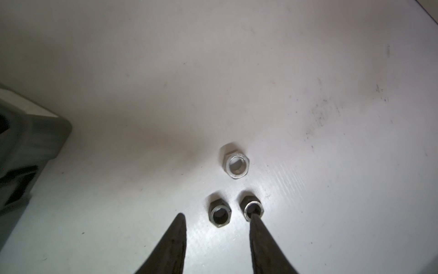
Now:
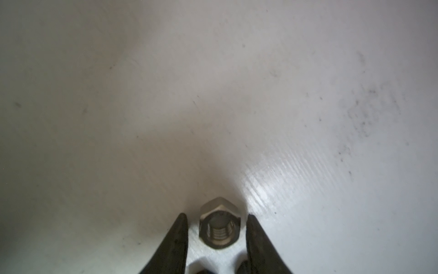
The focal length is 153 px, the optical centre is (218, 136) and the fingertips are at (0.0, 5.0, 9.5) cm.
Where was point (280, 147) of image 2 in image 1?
[273, 124]
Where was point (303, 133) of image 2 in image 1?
[286, 118]
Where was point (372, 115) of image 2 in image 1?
[325, 114]
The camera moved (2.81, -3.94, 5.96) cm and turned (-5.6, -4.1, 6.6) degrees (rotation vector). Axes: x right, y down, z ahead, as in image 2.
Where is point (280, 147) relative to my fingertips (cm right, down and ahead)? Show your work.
In image 1: (273, 124)
Lens distortion: small
With the camera's turn undone = (273, 124) rotated by (5.6, 4.1, -6.6) degrees = (284, 101)
Shift in y = 101 - 147 = -46 px
Pixels from centre = 101 - 136 = -35 px
Depth = (focal length · move down - pixels from centre · move ahead) / shift = (153 · (-3.94) - (-35) · 5.96) / (-46) = (-602.82 - (-208.6)) / (-46) = -394.22 / (-46) = 8.6 cm
Right of the camera = (x - centre x) · depth / focal length = (280 - 218) · 8.6 / 153 = 3.5 cm
Down from the camera = (y - centre y) · depth / focal length = (147 - 136) · 8.6 / 153 = 0.6 cm
From the fingertips = (right, down, depth) - fingertips = (3.5, 0.6, 8.6) - (0.0, 5.0, 9.5) = (3.5, -4.4, -0.9) cm
If I closed now, would that point be between the fingertips? no
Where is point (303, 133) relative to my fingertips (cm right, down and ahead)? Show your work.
In image 1: (286, 118)
Lens distortion: small
With the camera's turn undone = (286, 118) rotated by (5.6, 4.1, -6.6) degrees = (297, 93)
Shift in y = 93 - 133 = -40 px
Pixels from centre = 93 - 136 = -43 px
Depth = (focal length · move down - pixels from centre · move ahead) / shift = (153 · (-3.94) - (-43) · 5.96) / (-40) = (-602.82 - (-256.28)) / (-40) = -346.54 / (-40) = 8.7 cm
Right of the camera = (x - centre x) · depth / focal length = (303 - 218) · 8.7 / 153 = 4.8 cm
Down from the camera = (y - centre y) · depth / focal length = (133 - 136) · 8.7 / 153 = -0.2 cm
From the fingertips = (right, down, depth) - fingertips = (4.8, -0.2, 8.7) - (0.0, 5.0, 9.5) = (4.8, -5.2, -0.8) cm
If I closed now, would that point be between the fingertips? no
